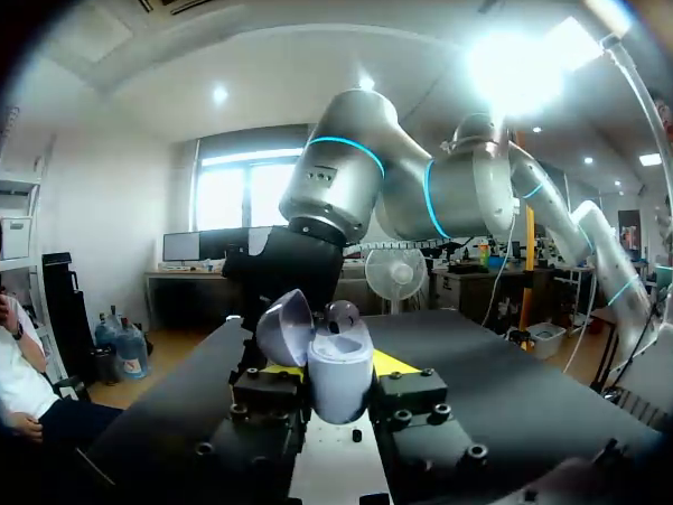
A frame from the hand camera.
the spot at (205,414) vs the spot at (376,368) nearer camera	the spot at (376,368)
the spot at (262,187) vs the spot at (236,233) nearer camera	the spot at (236,233)
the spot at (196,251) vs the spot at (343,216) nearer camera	the spot at (343,216)
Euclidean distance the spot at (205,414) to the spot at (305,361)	10.1 inches
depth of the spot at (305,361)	3.7 inches
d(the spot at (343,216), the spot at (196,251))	106.3 inches
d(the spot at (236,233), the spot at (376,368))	102.5 inches
